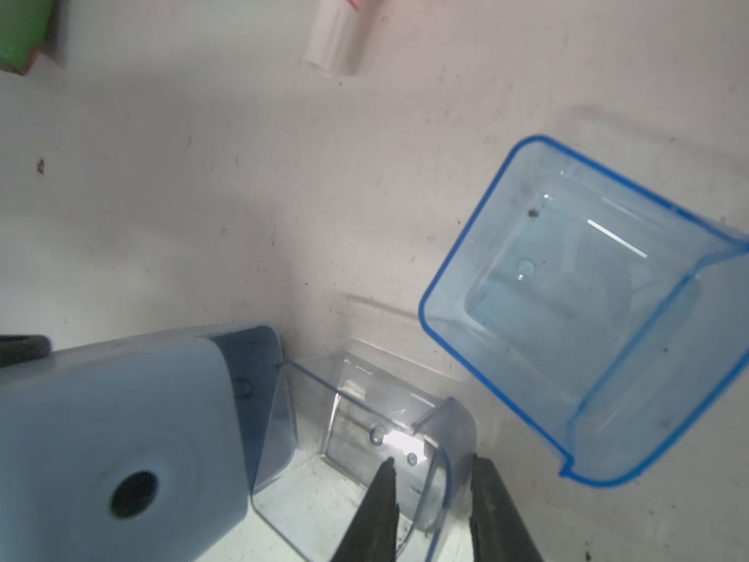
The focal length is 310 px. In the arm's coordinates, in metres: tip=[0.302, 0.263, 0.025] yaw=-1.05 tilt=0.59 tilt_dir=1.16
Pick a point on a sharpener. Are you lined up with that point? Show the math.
Sharpener: pixel (91, 438)
Going straight down, the gripper lands at: (430, 463)
Error right in the image ≈ -0.070 m
Error up in the image ≈ 0.017 m
Image right, in the arm's axes = (cos(yaw), sin(yaw)) = (cos(-1.05), sin(-1.05)) = (0.498, -0.867)
Image up, in the arm's axes = (-sin(yaw), cos(yaw)) = (0.867, 0.498)
Move = error right * image right + error up * image up = -0.070 * (0.498, -0.867) + 0.017 * (0.867, 0.498) = (-0.020, 0.069) m
New position = tip + move = (0.302, 0.263) + (-0.020, 0.069) = (0.282, 0.332) m
Length of the move = sqrt((-0.020)^2 + 0.069^2) = 0.072 m
Lined up (within 0.02 m)? 0.072 >= 0.02, so no
